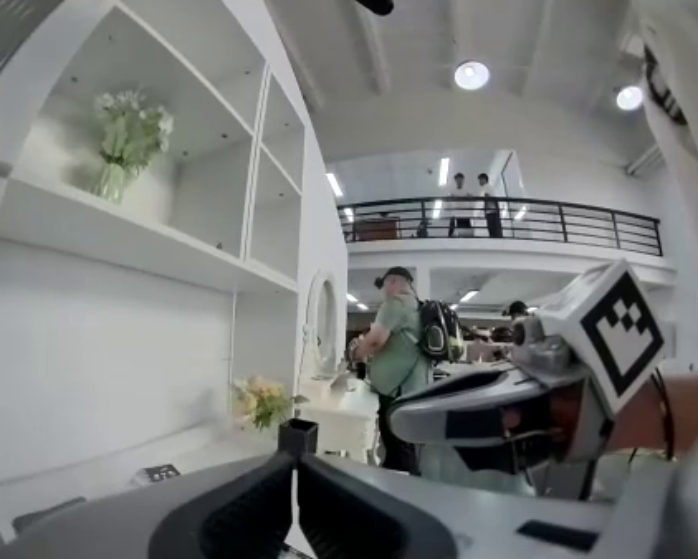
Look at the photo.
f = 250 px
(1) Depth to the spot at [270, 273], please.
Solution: About 0.59 m
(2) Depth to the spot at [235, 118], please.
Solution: About 0.48 m
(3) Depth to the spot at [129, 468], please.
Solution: About 0.31 m
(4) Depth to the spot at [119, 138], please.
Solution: About 0.30 m
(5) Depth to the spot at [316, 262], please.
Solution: About 1.73 m
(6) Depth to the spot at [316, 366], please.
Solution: About 1.53 m
